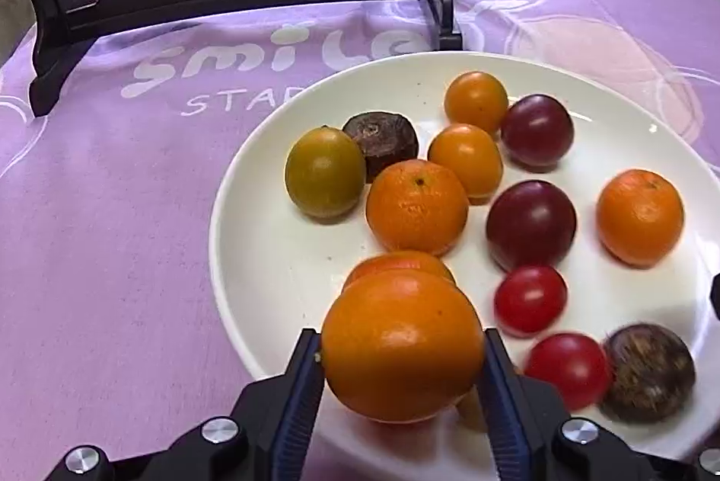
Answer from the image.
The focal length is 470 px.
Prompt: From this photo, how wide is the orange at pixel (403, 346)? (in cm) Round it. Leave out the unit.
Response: 4

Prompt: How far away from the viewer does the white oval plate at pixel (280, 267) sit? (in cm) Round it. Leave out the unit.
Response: 20

